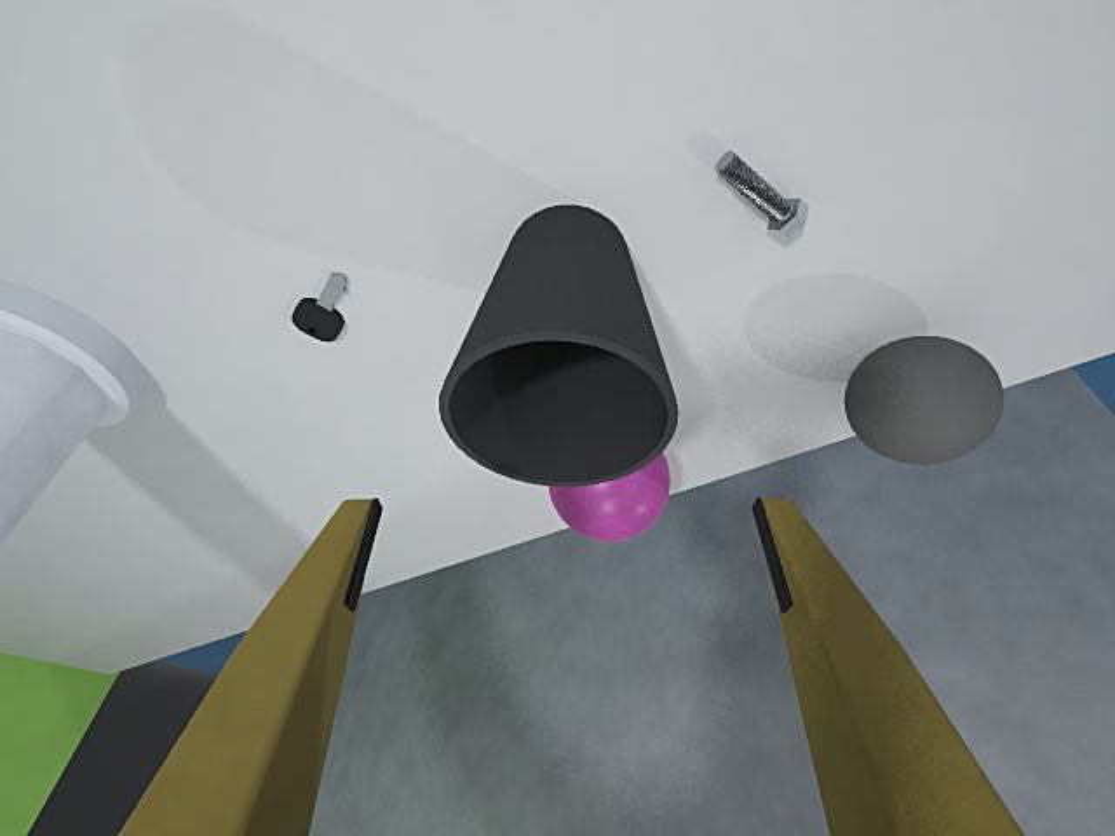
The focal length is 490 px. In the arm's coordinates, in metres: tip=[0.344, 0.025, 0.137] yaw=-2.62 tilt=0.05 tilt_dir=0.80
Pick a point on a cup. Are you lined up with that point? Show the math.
Cup: at (561, 385)
Where the gripper would land: (578, 240)
Gap right in the picture ≈ -0.005 m
Gap up in the picture ≈ -0.053 m
Picture right, in the arm's axes = (cos(yaw), sin(yaw)) = (cos(-2.62), sin(-2.62)) = (-0.867, -0.498)
Picture up, in the arm's axes = (-sin(yaw), cos(yaw)) = (0.498, -0.867)
Move = gap right × picture right + gap up × picture up = -0.005 × (-0.867, -0.498) + (-0.053) × (0.498, -0.867) = (-0.022, 0.048) m
Goal = tip + move = (0.344, 0.025) + (-0.022, 0.048) = (0.322, 0.073) m
Distance to move = √((-0.022)² + 0.048²) = 0.053 m
Lined up (within 0.02 m)? 0.053 ≥ 0.02, so no
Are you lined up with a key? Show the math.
Key: at (321, 310)
Where the gripper would land: (578, 240)
Gap right in the picture ≈ -0.119 m
Gap up in the picture ≈ -0.049 m
Picture right, in the arm's axes = (cos(yaw), sin(yaw)) = (cos(-2.62), sin(-2.62)) = (-0.867, -0.498)
Picture up, in the arm's axes = (-sin(yaw), cos(yaw)) = (0.498, -0.867)
Move = gap right × picture right + gap up × picture up = -0.119 × (-0.867, -0.498) + (-0.049) × (0.498, -0.867) = (0.079, 0.102) m
Goal = tip + move = (0.344, 0.025) + (0.079, 0.102) = (0.423, 0.127) m
Distance to move = √(0.079² + 0.102²) = 0.129 m
Lined up (within 0.02 m)? 0.129 ≥ 0.02, so no
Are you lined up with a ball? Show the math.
Ball: at (615, 504)
Where the gripper would land: (578, 240)
Gap right in the picture ≈ 0.021 m
Gap up in the picture ≈ -0.117 m
Picture right, in the arm's axes = (cos(yaw), sin(yaw)) = (cos(-2.62), sin(-2.62)) = (-0.867, -0.498)
Picture up, in the arm's axes = (-sin(yaw), cos(yaw)) = (0.498, -0.867)
Move = gap right × picture right + gap up × picture up = 0.021 × (-0.867, -0.498) + (-0.117) × (0.498, -0.867) = (-0.076, 0.091) m
Goal = tip + move = (0.344, 0.025) + (-0.076, 0.091) = (0.268, 0.116) m
Distance to move = √((-0.076)² + 0.091²) = 0.119 m
Lined up (within 0.02 m)? 0.119 ≥ 0.02, so no
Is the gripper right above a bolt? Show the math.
Bolt: at (763, 195)
Where the gripper would land: (578, 240)
Gap right in the picture ≈ 0.065 m
Gap up in the picture ≈ 0.009 m
Picture right, in the arm's axes = (cos(yaw), sin(yaw)) = (cos(-2.62), sin(-2.62)) = (-0.867, -0.498)
Picture up, in the arm's axes = (-sin(yaw), cos(yaw)) = (0.498, -0.867)
Move = gap right × picture right + gap up × picture up = 0.065 × (-0.867, -0.498) + 0.009 × (0.498, -0.867) = (-0.052, -0.040) m
Goal = tip + move = (0.344, 0.025) + (-0.052, -0.040) = (0.292, -0.015) m
Distance to move = √((-0.052)² + (-0.040)²) = 0.066 m
Lined up (within 0.02 m)? 0.066 ≥ 0.02, so no
